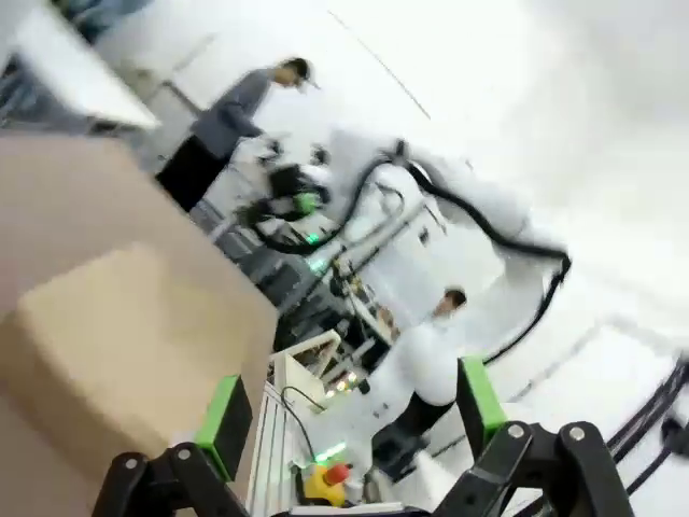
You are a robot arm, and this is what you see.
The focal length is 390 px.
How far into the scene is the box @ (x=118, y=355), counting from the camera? 0.27 metres
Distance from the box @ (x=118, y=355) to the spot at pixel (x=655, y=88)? 4.77 metres
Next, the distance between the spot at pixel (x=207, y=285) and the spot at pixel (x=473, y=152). 3.86 metres
